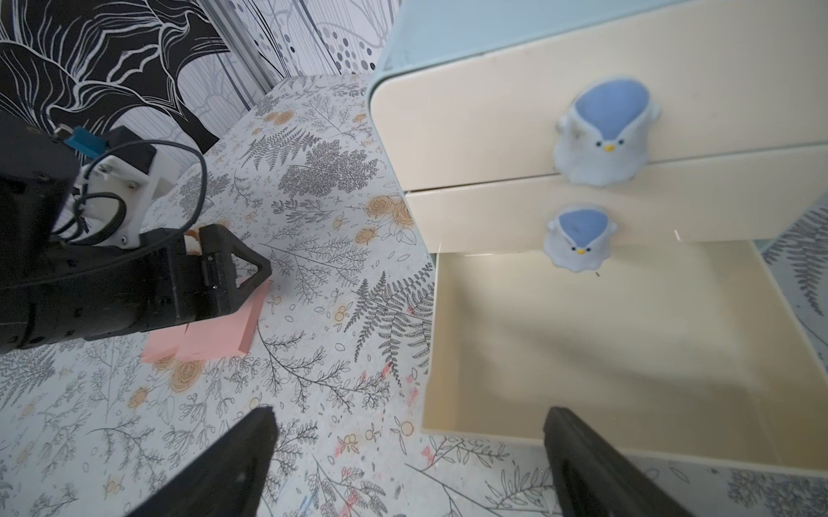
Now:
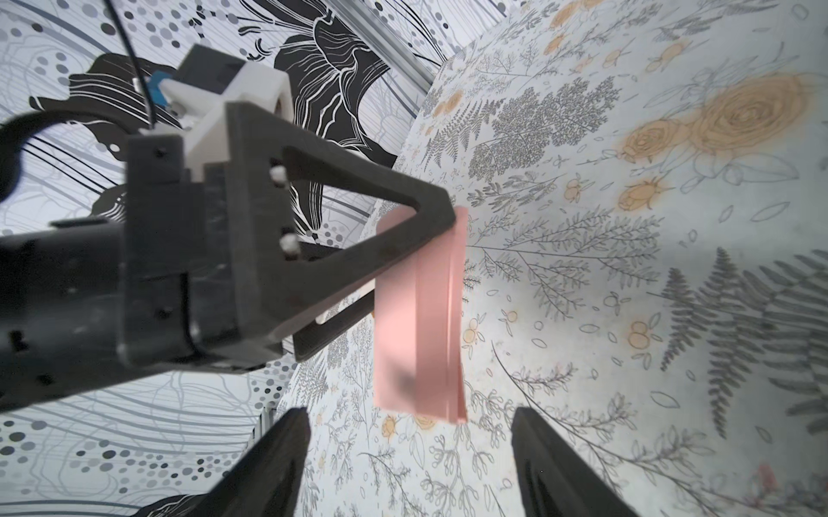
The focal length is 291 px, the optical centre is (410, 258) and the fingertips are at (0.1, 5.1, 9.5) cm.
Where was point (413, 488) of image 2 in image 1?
[154, 443]
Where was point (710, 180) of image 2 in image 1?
[392, 236]
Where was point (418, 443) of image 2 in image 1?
[169, 405]
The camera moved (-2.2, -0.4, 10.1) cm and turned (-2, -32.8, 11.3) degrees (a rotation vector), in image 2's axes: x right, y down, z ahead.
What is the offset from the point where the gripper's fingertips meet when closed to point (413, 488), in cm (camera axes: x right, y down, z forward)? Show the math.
Same point in image 1: (154, 443)
Lens distortion: small
Without the rotation = (154, 443) rotated by (2, 32.8, -11.3) degrees = (396, 412)
Shift in y = 412 − 488 = -76 px
Pixels from centre = 412 − 258 = 154 px
Depth = (focal length × move down − pixels from centre × move ahead) ÷ shift = (291 × (-0.4) − 154 × 10.1) ÷ (-76) = (-116.4 − 1555.4) ÷ (-76) = -1671.8 ÷ (-76) = 22.0 cm
Right of the camera ≈ 0.3 cm
Down from the camera ≈ 16.3 cm
Offset = (right, down, depth) − fingertips = (0.3, 16.3, 22.0) − (0.1, 5.1, 9.5) = (0.2, 11.2, 12.5) cm
Is that point where the fingertips would close? no
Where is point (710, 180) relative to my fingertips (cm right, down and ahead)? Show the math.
Same point in image 1: (392, 236)
Lens distortion: small
Without the rotation = (392, 236) rotated by (2, 32.8, -11.3) degrees = (566, 208)
Shift in x = 566 − 710 = -144 px
Pixels from centre = 566 − 410 = 156 px
Depth = (focal length × move right − pixels from centre × move ahead) ÷ shift = (291 × (-2.2) − 156 × 10.1) ÷ (-144) = (-640.2 − 1575.6) ÷ (-144) = -2215.8 ÷ (-144) = 15.4 cm
Right of the camera ≈ 16.0 cm
Down from the camera ≈ -3.9 cm
Offset = (right, down, depth) − fingertips = (16.0, -3.9, 15.4) − (0.1, 5.1, 9.5) = (15.9, -9.0, 5.9) cm
Is that point where the fingertips would close? no
